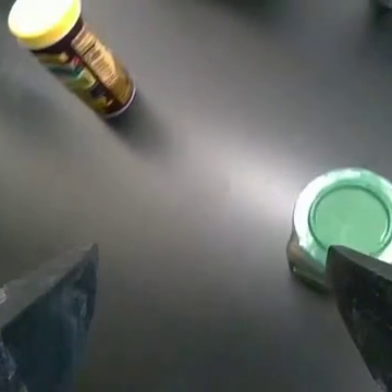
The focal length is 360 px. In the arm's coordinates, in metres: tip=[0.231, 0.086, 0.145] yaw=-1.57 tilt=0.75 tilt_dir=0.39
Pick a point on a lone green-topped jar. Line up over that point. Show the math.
Lone green-topped jar: at (352, 219)
Where the gripper would land: (269, 291)
Error right in the picture ~ 0.046 m
Error up in the picture ~ 0.020 m
Picture right, in the arm's axes = (cos(yaw), sin(yaw)) = (cos(-1.57), sin(-1.57)) = (0.001, -1.000)
Picture up, in the arm's axes = (-sin(yaw), cos(yaw)) = (1.000, 0.001)
Move = error right * picture right + error up * picture up = 0.046 * (0.001, -1.000) + 0.020 * (1.000, 0.001) = (0.020, -0.046) m
Target = tip + move = (0.231, 0.086) + (0.020, -0.046) = (0.251, 0.040) m
Length of the move = sqrt(0.020**2 + (-0.046)**2) = 0.050 m
Lined up to begin with (within 0.02 m)? 0.050 >= 0.02, so no
